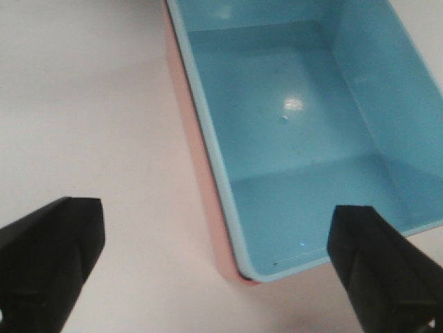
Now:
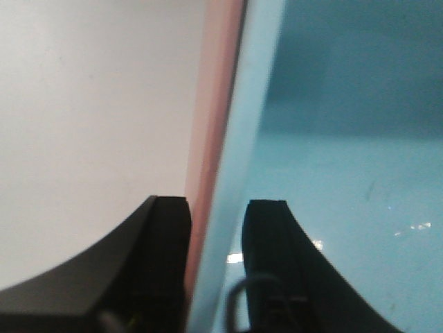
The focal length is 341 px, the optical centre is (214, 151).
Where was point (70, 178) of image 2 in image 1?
[62, 149]
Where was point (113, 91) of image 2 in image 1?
[97, 87]
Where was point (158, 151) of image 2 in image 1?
[136, 128]
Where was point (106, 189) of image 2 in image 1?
[94, 158]
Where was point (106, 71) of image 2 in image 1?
[91, 74]
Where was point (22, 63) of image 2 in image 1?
[24, 68]
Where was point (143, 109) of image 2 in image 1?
[122, 99]
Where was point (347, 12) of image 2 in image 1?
out of view
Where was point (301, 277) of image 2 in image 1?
on the gripper
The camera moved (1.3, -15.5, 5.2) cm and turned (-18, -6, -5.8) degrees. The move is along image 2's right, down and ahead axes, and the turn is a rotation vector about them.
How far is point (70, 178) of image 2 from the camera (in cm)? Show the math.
Same point in image 1: (62, 149)
Lens distortion: small
With the camera's turn undone = (62, 149) rotated by (18, 6, 5.8) degrees = (102, 26)
Disparity in y = 26 - 178 = -152 px
Pixels from centre = 26 - 151 = -125 px
Depth = (focal length × move down - pixels from centre × move ahead) / disparity = (341 × (-15.5) - (-125) × 5.2) / (-152) = (-5285.5 - (-650)) / (-152) = -4635.5 / (-152) = 30.5 cm
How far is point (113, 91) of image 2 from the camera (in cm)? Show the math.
Same point in image 1: (97, 87)
Lens distortion: small
With the camera's turn undone = (97, 87) rotated by (18, 6, 5.8) degrees = (138, -42)
Disparity in y = -42 - 91 = -133 px
Pixels from centre = -42 - 151 = -193 px
Depth = (focal length × move down - pixels from centre × move ahead) / disparity = (341 × (-15.5) - (-193) × 5.2) / (-133) = (-5285.5 - (-1003.6)) / (-133) = -4281.9 / (-133) = 32.2 cm
